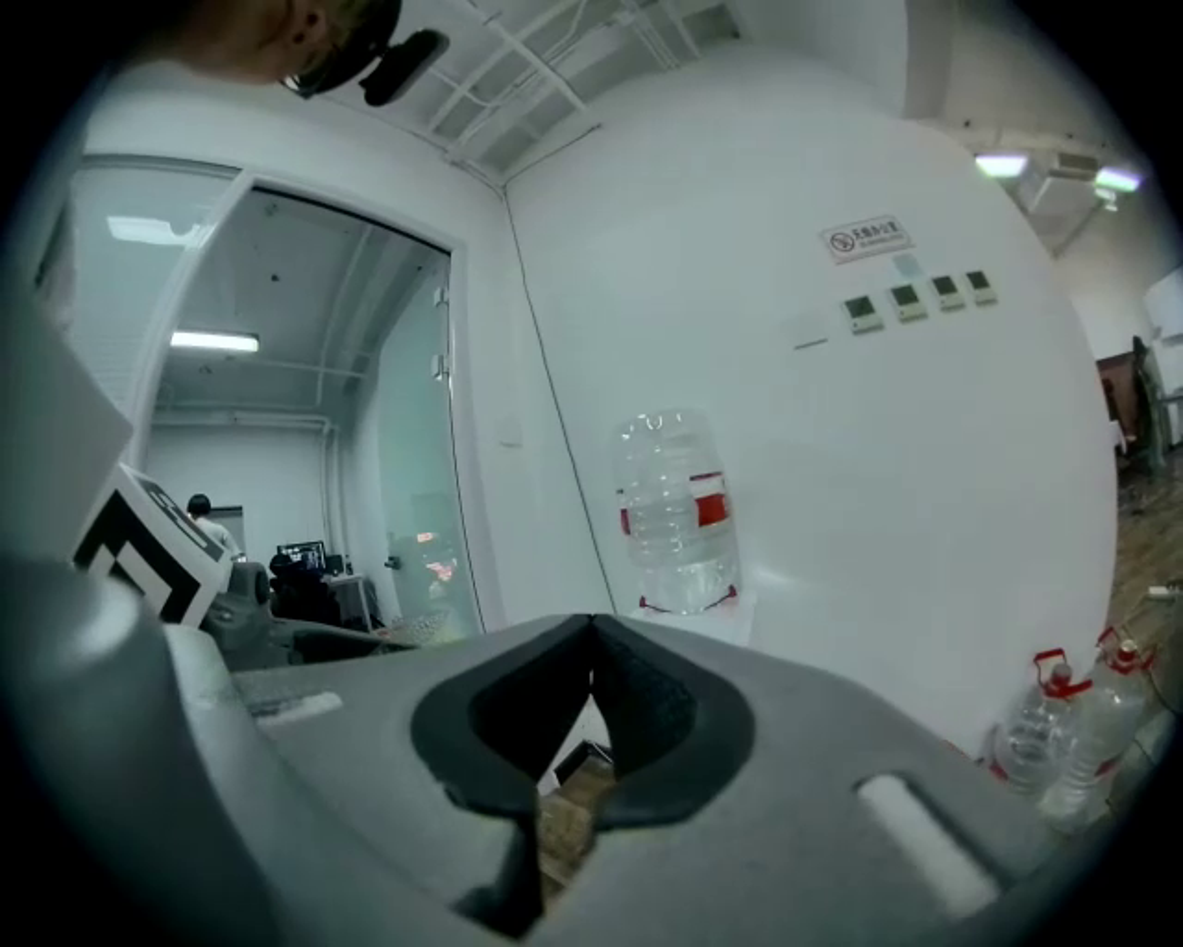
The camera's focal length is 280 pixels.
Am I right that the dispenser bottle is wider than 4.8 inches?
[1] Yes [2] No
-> [1] Yes
